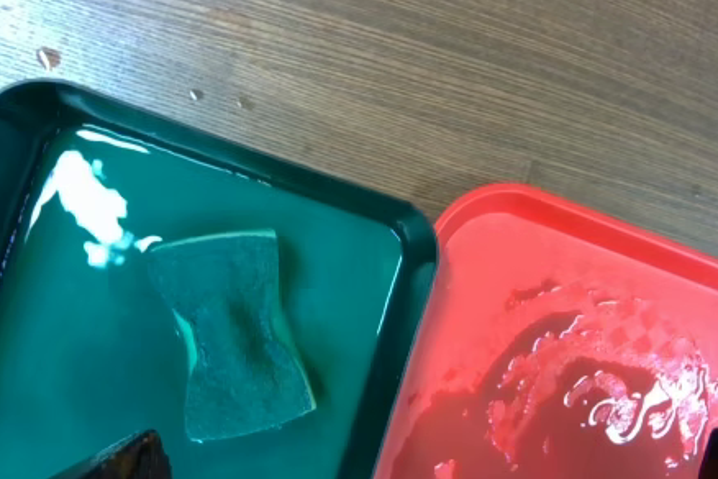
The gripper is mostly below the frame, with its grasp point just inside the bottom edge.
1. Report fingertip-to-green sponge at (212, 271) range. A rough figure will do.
~19 centimetres
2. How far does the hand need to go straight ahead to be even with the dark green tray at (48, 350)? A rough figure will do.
~12 centimetres
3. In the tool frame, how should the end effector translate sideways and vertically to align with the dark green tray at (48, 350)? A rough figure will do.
left by 17 centimetres; down by 6 centimetres
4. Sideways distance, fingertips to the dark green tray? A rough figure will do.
left by 17 centimetres
